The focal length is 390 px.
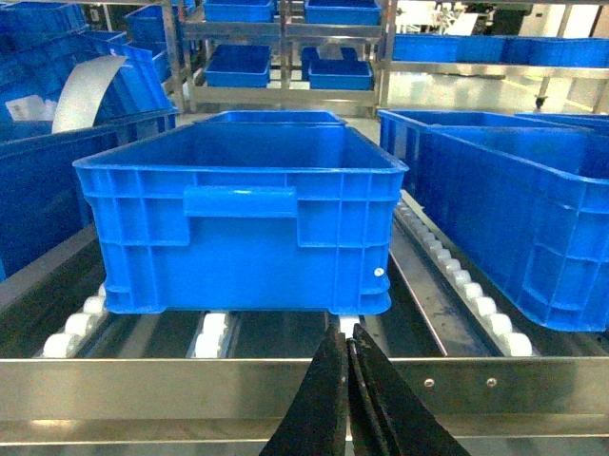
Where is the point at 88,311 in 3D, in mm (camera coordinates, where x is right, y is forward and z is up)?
(-256, 435, -85)

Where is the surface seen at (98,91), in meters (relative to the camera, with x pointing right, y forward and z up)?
(-0.380, 0.673, 0.257)

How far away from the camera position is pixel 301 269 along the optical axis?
1.295 ft

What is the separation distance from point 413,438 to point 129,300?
398mm

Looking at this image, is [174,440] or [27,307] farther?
[27,307]

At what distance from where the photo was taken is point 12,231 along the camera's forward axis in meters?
0.464

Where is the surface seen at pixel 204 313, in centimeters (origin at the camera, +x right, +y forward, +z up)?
(-12.2, 42.8, -8.7)

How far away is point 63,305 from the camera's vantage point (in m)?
0.461

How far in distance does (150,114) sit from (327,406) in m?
1.018

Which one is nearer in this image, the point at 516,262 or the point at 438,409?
the point at 438,409

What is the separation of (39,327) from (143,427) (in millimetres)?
181

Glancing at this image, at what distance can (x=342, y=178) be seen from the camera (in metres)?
0.351

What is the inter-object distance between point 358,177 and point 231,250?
0.144 metres

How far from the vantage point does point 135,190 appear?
1.167ft

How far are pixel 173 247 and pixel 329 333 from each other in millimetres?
322

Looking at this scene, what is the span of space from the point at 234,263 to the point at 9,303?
0.795ft

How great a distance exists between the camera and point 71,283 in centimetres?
49.3

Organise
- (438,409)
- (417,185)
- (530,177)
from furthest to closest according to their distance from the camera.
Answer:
1. (417,185)
2. (530,177)
3. (438,409)

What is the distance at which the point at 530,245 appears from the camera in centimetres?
41.2

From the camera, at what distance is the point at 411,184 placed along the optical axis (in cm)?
86.2

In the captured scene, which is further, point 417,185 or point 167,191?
point 417,185

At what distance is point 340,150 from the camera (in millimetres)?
762

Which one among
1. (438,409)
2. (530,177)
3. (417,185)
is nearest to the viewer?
(438,409)
